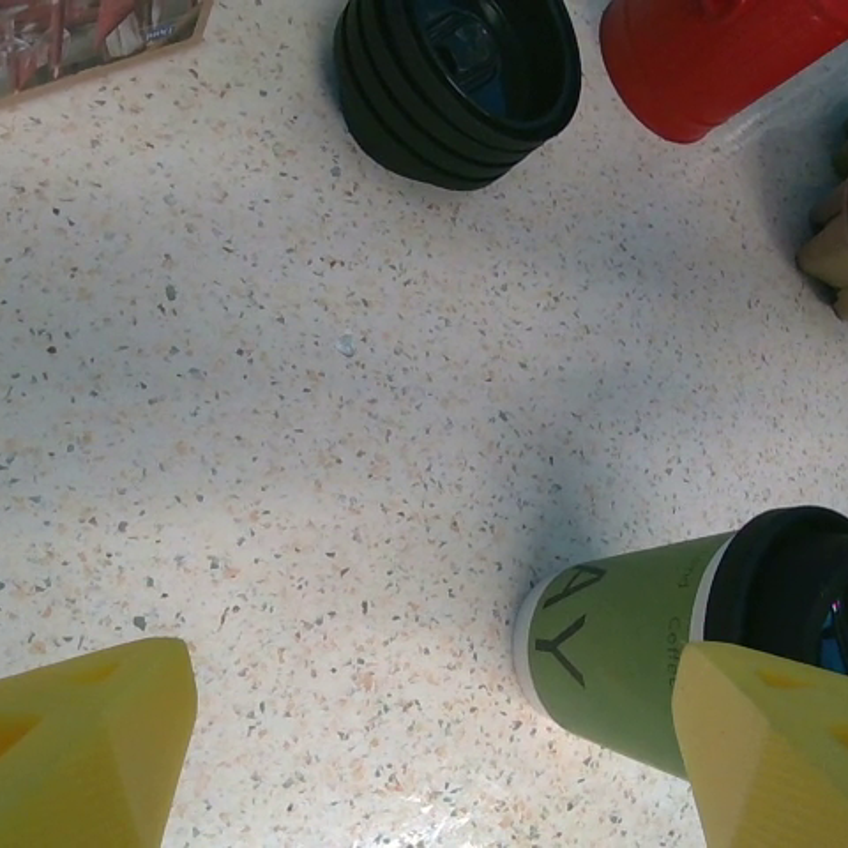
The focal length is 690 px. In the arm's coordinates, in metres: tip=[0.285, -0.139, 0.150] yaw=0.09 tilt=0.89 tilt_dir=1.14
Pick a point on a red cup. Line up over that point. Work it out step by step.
Red cup: at (689, 62)
Going straight down, the gripper lands at: (198, 639)
Gap right in the picture ≈ 0.201 m
Gap up in the picture ≈ 0.271 m
Picture right, in the arm's axes = (cos(yaw), sin(yaw)) = (cos(0.09), sin(0.09)) = (0.996, 0.090)
Picture up, in the arm's axes = (-sin(yaw), cos(yaw)) = (-0.090, 0.996)
Move = gap right × picture right + gap up × picture up = 0.201 × (0.996, 0.090) + 0.271 × (-0.090, 0.996) = (0.176, 0.288) m
Target = tip + move = (0.285, -0.139) + (0.176, 0.288) = (0.461, 0.149) m
Distance to move = √(0.176² + 0.288²) = 0.338 m
Lined up already (within 0.02 m)? 0.338 ≥ 0.02, so no
